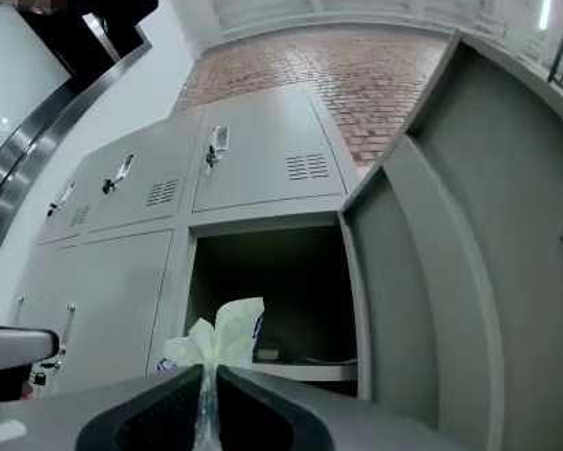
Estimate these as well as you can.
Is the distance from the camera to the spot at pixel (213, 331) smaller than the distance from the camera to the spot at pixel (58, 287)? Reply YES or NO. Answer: YES
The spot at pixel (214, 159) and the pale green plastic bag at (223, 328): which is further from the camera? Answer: the spot at pixel (214, 159)
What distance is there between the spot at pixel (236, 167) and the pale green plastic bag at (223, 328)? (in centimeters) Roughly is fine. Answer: approximately 35cm
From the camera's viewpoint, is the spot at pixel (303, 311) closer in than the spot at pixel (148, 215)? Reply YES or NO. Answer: NO
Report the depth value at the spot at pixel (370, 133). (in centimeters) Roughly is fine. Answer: approximately 108cm
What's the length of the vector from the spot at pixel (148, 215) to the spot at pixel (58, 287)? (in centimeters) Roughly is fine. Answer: approximately 28cm
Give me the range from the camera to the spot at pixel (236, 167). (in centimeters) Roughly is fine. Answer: approximately 40cm
